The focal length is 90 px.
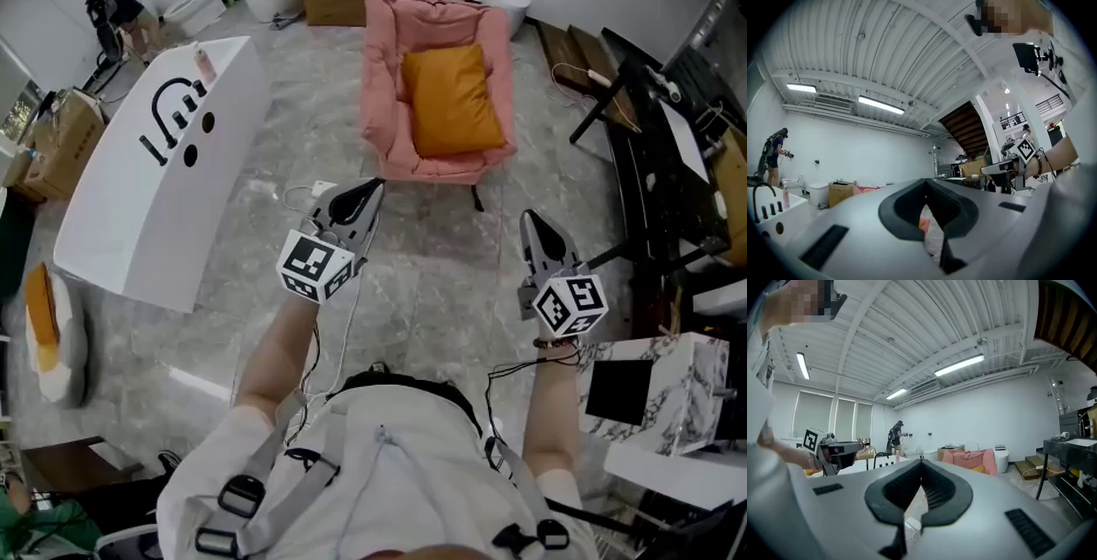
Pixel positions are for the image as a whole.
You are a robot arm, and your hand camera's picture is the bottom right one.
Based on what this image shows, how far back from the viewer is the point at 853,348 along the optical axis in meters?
1.331

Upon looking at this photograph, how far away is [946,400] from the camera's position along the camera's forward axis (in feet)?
10.857

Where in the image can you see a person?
(894,438)

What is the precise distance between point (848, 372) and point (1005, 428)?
487.5 cm

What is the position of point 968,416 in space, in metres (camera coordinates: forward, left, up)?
(2.721, -1.520, 0.108)

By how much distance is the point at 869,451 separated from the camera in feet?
8.107

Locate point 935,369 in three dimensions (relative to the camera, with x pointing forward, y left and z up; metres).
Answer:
(2.329, -0.384, 1.444)

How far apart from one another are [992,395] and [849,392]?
5.345 metres

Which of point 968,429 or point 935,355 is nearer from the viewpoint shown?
point 935,355

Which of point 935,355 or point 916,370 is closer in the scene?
point 935,355

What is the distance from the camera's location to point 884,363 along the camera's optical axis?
2008mm

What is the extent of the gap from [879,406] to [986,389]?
4.719 meters

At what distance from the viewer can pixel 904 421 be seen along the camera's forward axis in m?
4.749

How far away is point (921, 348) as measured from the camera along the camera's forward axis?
1652 mm

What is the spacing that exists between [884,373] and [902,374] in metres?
0.561

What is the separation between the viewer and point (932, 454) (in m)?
2.635

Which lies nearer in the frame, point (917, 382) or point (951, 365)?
point (951, 365)

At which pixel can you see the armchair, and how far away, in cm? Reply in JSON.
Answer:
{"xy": [969, 461], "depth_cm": 96.3}

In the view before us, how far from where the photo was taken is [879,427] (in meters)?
4.176
